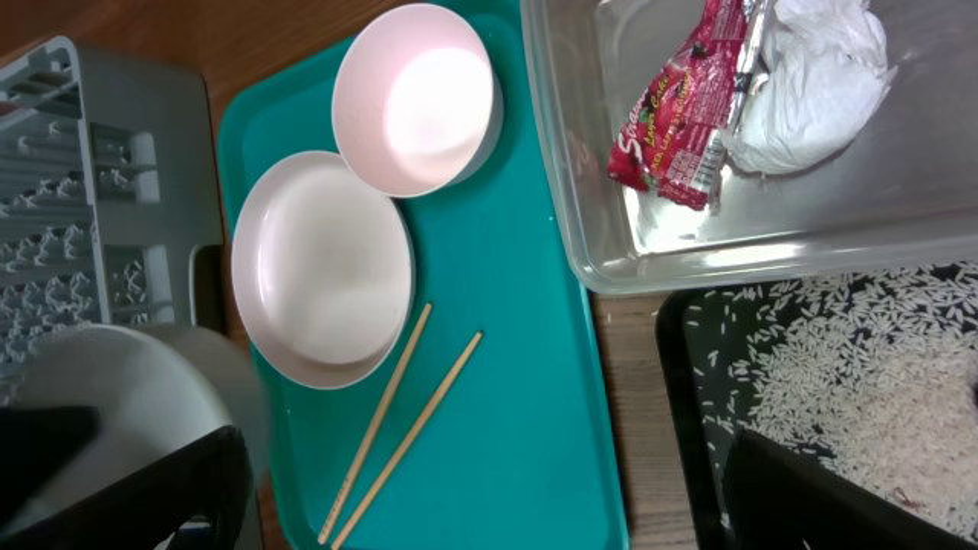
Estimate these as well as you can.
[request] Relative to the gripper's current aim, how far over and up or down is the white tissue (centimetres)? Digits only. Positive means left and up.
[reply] (-15.0, +4.9)
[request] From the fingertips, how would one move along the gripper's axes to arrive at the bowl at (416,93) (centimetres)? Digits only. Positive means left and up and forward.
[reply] (+5.1, +4.0, +30.5)
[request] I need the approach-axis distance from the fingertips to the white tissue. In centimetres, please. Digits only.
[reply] 16.6
